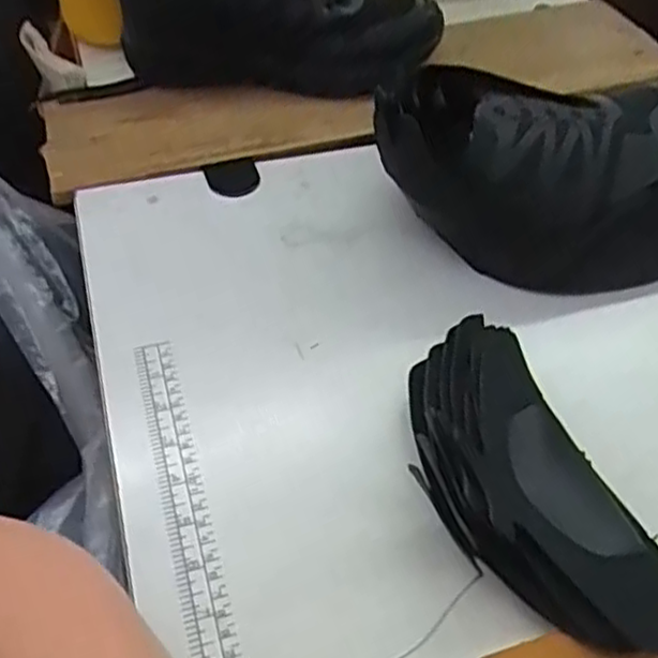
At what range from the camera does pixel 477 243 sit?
0.505 m

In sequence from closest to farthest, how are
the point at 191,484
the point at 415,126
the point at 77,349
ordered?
1. the point at 191,484
2. the point at 415,126
3. the point at 77,349

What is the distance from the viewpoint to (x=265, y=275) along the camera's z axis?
0.568 m

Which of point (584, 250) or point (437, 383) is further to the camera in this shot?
point (584, 250)

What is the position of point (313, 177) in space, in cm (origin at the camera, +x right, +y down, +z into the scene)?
(-1.2, -11.3, 57.6)

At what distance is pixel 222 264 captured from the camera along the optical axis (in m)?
0.578

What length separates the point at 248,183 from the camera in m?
0.574

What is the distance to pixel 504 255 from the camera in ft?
1.668

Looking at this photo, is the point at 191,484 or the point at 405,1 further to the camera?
the point at 405,1

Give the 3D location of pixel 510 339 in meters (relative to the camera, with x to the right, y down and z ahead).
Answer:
(0.108, 0.006, 0.460)

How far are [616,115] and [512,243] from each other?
0.115m

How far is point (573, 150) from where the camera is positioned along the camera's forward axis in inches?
19.29

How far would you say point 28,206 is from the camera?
0.651 meters

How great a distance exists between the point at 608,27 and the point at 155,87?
1.349 feet

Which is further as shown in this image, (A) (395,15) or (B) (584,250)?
(A) (395,15)

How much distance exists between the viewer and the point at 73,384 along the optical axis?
52.4cm

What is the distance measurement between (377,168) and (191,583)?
0.317 meters

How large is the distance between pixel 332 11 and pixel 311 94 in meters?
0.067

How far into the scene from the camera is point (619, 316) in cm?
50.5

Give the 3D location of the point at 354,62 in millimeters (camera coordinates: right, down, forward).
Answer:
(20, -215, 630)

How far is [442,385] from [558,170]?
0.522 ft

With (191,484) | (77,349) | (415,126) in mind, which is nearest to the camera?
(191,484)

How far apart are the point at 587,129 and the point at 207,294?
11.47 inches
